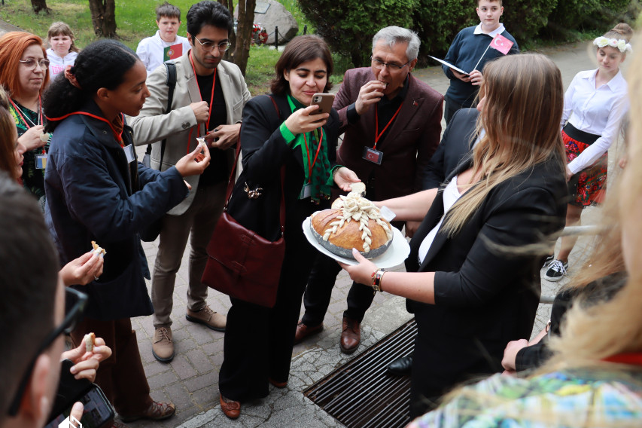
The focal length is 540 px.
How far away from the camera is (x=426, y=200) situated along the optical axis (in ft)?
10.3

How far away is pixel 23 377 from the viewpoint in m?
0.98

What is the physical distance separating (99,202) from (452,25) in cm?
1180

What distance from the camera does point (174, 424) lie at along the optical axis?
11.1ft

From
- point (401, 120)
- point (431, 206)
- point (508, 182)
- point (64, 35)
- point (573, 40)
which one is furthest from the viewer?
point (573, 40)

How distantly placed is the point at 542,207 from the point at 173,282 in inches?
112

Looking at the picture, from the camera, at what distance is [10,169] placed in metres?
2.63

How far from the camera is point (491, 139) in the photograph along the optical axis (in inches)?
91.6

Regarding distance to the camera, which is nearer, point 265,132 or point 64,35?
point 265,132

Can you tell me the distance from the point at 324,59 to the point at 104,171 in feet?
4.70

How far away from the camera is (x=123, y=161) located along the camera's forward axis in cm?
296

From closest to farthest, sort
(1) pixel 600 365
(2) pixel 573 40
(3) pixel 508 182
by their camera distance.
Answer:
1. (1) pixel 600 365
2. (3) pixel 508 182
3. (2) pixel 573 40

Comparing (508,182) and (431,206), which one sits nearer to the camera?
(508,182)

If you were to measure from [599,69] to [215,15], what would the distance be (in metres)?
3.78

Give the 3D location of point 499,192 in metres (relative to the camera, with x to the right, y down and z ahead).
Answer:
(0.72, -0.09, 2.17)

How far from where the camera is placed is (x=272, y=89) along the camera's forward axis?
11.2ft

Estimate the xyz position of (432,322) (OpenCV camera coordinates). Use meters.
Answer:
(0.52, 0.50, 2.48)

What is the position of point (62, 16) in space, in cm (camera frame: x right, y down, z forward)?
(-711, -543, 1524)

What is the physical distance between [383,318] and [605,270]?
3.41 m

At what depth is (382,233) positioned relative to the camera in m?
2.79

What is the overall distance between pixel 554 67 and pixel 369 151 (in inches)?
76.0

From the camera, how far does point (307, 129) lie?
303 centimetres

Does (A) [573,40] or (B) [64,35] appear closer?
(B) [64,35]
